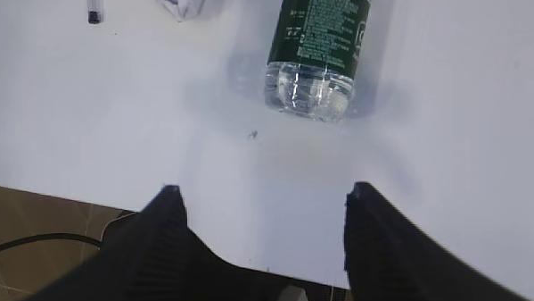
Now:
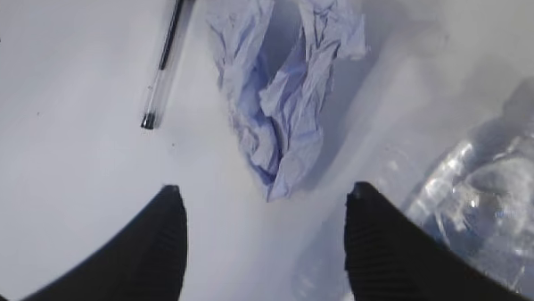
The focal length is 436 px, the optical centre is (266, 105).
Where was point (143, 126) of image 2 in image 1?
[90, 21]
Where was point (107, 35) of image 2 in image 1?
out of view
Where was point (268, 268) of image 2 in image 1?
[210, 83]
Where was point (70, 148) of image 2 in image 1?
[47, 64]
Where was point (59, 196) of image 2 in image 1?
[48, 101]
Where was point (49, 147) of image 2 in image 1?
[33, 71]
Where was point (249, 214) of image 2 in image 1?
[183, 52]
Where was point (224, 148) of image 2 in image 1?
[151, 15]
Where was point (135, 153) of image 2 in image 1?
[92, 47]
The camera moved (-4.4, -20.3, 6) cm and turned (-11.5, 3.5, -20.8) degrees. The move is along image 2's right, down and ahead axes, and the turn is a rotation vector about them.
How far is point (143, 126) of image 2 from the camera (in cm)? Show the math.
In image 1: (90, 21)
Lens distortion: small
Corrected for the turn = (90, 21) rotated by (11.5, -3.5, 20.8) degrees = (106, -147)
Parallax in y = -147 - 126 = -273 px
Pixels from centre = -147 - 105 = -252 px
Depth = (focal length * move down - pixels from centre * move ahead) / parallax = (436 * (-20.3) - (-252) * 6) / (-273) = (-8850.8 - (-1512)) / (-273) = -7338.8 / (-273) = 26.9 cm
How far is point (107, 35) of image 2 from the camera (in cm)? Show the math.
In image 1: out of view, so can't triangulate
Depth ~ 28.2 cm
